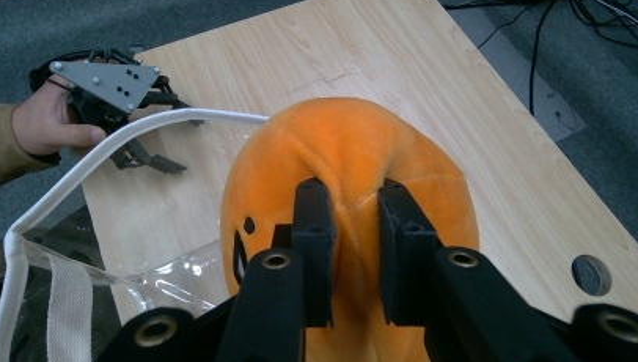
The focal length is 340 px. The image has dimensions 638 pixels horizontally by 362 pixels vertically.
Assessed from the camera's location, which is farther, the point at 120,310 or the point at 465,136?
the point at 465,136

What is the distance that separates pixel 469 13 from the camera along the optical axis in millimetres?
1487

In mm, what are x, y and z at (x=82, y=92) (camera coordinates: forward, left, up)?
(333, 233, 88)

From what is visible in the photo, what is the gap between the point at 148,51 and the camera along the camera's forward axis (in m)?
0.496

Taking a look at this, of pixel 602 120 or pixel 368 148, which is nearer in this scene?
pixel 368 148

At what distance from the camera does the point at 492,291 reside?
61 mm

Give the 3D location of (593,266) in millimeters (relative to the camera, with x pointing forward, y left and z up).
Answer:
(428, -346, -108)

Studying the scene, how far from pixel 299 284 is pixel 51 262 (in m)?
0.242

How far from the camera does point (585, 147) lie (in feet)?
4.164

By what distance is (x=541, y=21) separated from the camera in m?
1.500

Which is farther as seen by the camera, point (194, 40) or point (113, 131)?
point (194, 40)

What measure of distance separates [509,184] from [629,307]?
192 mm

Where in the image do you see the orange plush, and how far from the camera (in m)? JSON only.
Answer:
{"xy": [355, 159], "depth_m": 0.107}

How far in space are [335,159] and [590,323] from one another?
0.072 meters

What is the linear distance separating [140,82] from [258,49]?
0.213 meters

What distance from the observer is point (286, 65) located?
502mm

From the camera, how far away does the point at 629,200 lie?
3.930 ft

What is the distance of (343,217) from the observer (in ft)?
0.304
